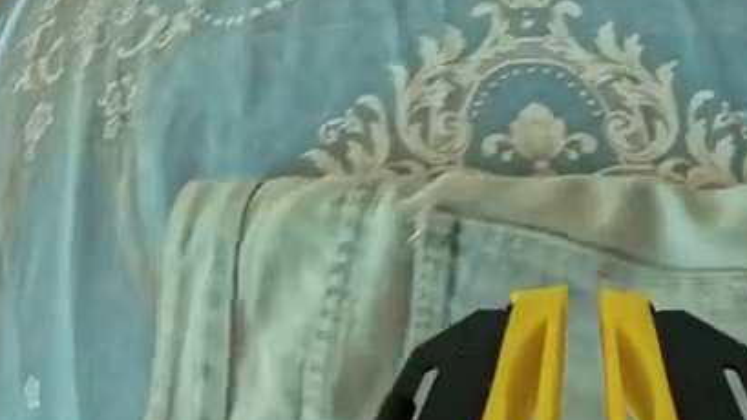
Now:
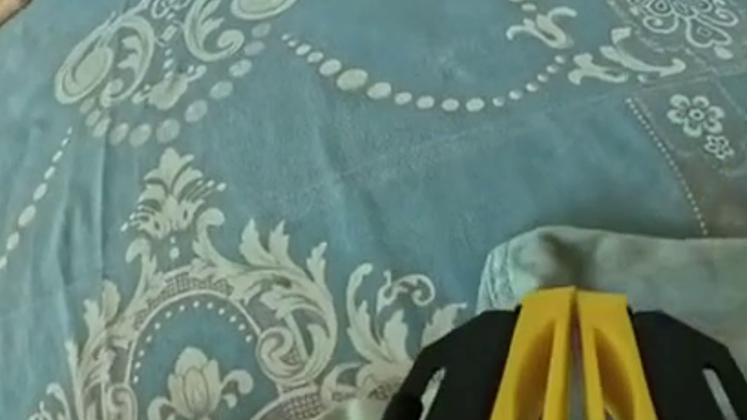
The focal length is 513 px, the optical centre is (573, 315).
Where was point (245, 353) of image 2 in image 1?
[592, 123]
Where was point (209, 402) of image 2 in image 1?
[549, 150]
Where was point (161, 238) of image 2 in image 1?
[514, 8]
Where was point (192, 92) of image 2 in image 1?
out of view
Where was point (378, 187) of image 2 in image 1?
[723, 37]
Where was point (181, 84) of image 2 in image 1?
out of view
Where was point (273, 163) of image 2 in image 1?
out of view
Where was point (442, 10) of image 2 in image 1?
out of view
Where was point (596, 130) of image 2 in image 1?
out of view
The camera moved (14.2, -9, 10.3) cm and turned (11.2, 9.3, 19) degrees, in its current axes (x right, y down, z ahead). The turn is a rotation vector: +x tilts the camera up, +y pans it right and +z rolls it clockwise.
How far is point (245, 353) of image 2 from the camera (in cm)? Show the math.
Same point in image 1: (592, 123)
Lens distortion: too large to triangulate
Estimated depth ≈ 32.1 cm
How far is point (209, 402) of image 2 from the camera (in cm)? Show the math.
Same point in image 1: (549, 150)
Lens distortion: too large to triangulate
Estimated depth ≈ 30.5 cm
